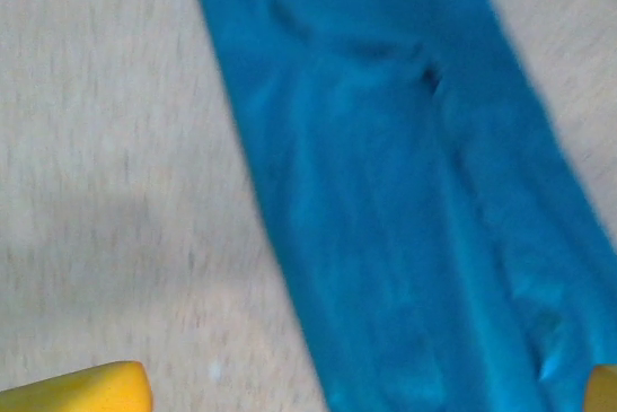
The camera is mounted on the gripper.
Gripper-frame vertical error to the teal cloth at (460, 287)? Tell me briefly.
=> It's 10.2 centimetres down.
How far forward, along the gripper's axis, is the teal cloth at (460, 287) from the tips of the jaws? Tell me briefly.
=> 18.6 centimetres from the fingertips.
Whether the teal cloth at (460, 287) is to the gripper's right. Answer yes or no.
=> yes
